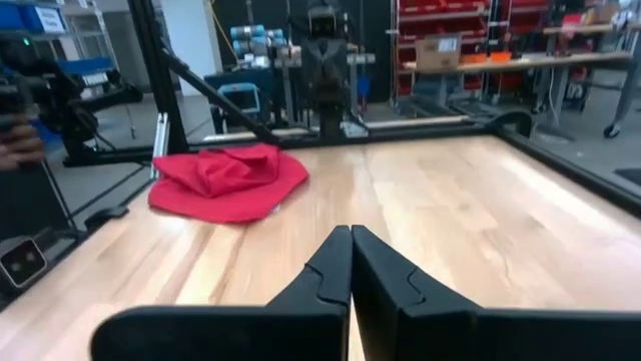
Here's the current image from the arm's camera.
the red cloth at 223,186 forward offset from fingertips along the gripper's pointing direction (m): 0.382
the red cloth at 223,186 left or right of hand: left
